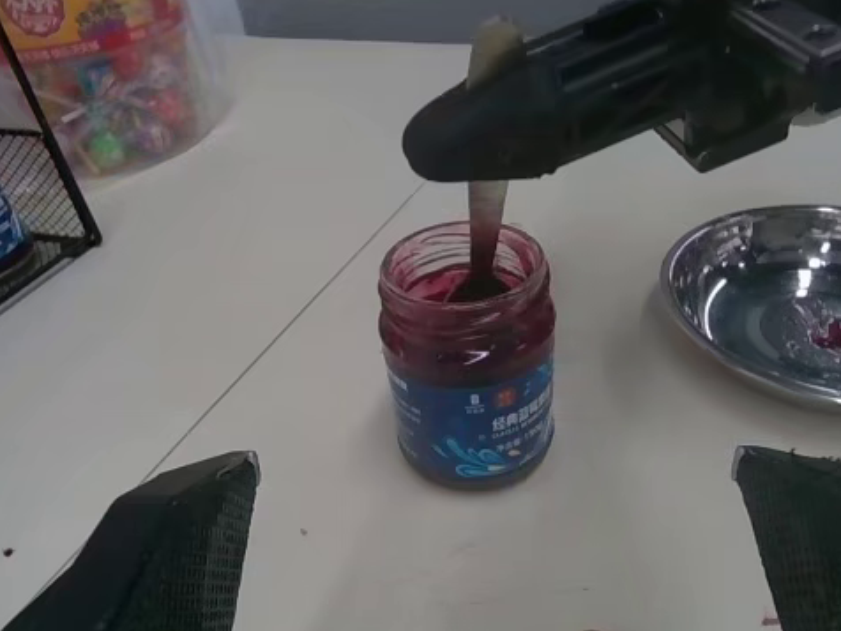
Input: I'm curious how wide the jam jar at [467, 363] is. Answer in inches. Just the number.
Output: 2
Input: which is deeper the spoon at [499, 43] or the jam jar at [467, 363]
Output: jam jar
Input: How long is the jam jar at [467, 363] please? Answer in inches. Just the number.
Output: 4
